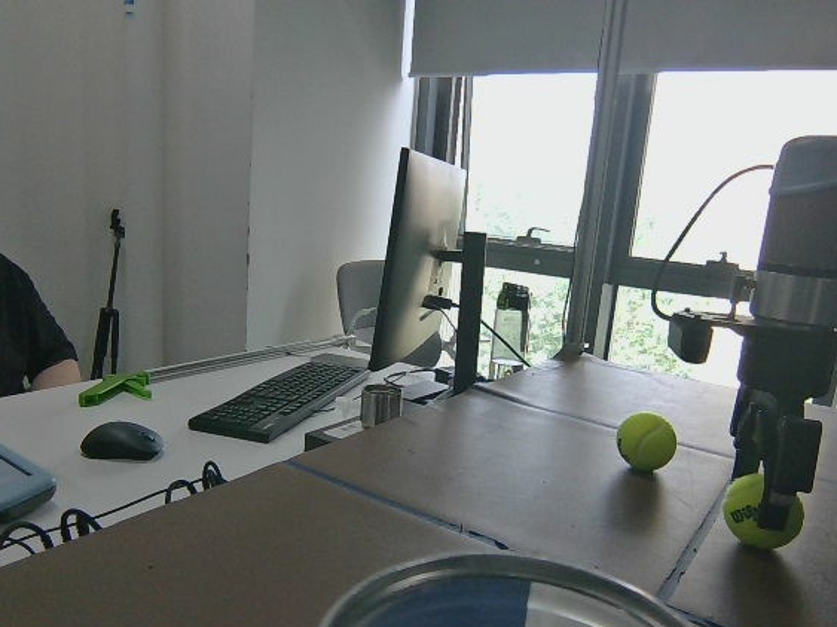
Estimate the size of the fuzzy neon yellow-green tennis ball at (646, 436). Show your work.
Physical size ~ 6.6 cm
Edges: (646, 412), (646, 470)
Size in the image = 470 - 412 = 58 px
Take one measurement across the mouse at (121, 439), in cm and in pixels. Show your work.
Physical size ~ 5.4 cm
Edges: (121, 421), (121, 458)
Size in the image = 458 - 421 = 37 px
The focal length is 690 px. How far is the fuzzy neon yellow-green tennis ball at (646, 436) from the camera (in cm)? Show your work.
Distance = focal length * physical size / size in the image = 690 * 6.6 / 58 = 78.5 cm
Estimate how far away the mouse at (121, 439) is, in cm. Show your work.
Distance = focal length * physical size / size in the image = 690 * 5.4 / 37 = 100.7 cm
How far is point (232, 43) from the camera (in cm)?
213.8
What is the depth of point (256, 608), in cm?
48.3
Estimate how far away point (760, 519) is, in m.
0.600
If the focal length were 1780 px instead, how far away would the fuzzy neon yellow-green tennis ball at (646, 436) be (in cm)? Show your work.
Distance = focal length * physical size / size in the image = 1780 * 6.6 / 58 = 202.6 cm
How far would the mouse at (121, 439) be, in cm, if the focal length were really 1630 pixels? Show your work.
Distance = focal length * physical size / size in the image = 1630 * 5.4 / 37 = 237.9 cm
